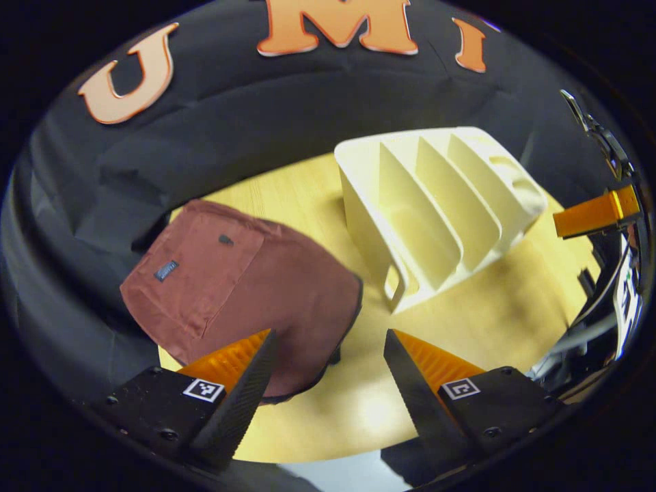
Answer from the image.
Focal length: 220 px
**Question:** Roughly how far is the maroon schoolbag located at (x=243, y=287) from the cream bookshelf located at (x=434, y=205) in the actual scene? Roughly is fine. Reply in plain English.
**Answer:** That's roughly 12 inches.

**Question:** Work out whether the maroon schoolbag located at (x=243, y=287) or the cream bookshelf located at (x=434, y=205) is the more distant one. Reply in plain English.
**Answer:** The maroon schoolbag is farther.

**Question:** Who's closer to the camera, the spot at (x=196, y=130) or the spot at (x=316, y=310)? Reply in plain English.
**Answer:** I'd say the spot at (x=316, y=310).

**Question:** Where along the depth axis is the spot at (x=160, y=291), counting from the camera? Roughly is fine. Reply in plain English.
**Answer:** About 11 inches.

**Question:** Say the depth of the spot at (x=147, y=170). Roughly is fine. Reply in plain English.
**Answer:** About 14 inches from the camera.

